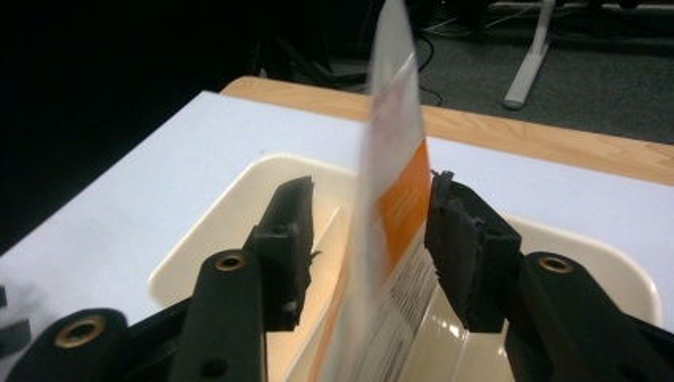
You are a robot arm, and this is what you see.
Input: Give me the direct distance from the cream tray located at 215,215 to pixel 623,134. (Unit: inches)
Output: They're about 57.6 in apart.
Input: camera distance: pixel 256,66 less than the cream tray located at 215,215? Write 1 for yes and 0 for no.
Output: 0
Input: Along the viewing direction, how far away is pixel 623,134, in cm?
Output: That's 119.4 cm.
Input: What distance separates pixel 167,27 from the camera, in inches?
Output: Approximately 43.3 in.
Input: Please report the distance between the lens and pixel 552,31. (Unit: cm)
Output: I'd estimate 168.1 cm.
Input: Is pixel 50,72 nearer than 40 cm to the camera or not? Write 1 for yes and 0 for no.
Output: 0
